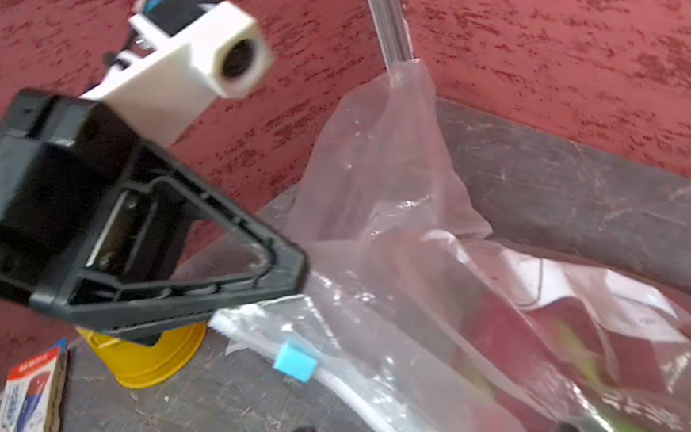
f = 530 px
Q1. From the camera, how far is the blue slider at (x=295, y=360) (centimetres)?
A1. 21.5cm, roughly.

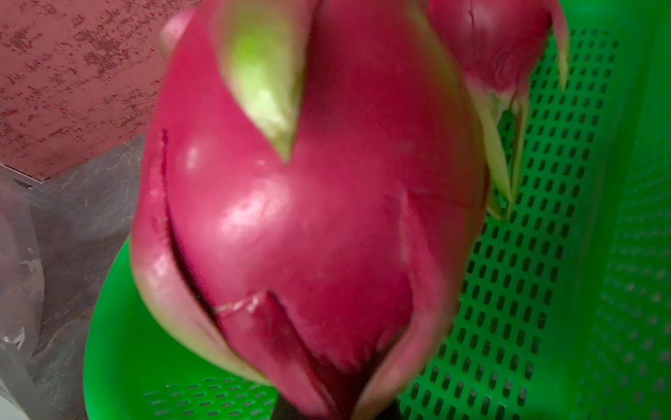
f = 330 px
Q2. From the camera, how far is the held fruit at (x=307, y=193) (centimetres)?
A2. 5.9cm, roughly.

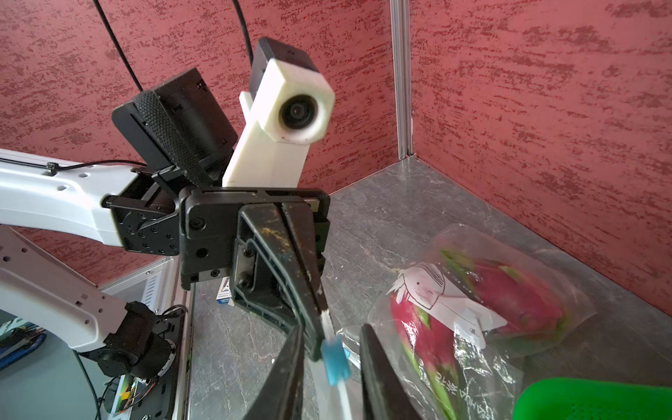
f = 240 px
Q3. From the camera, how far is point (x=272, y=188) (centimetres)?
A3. 15.9cm, roughly.

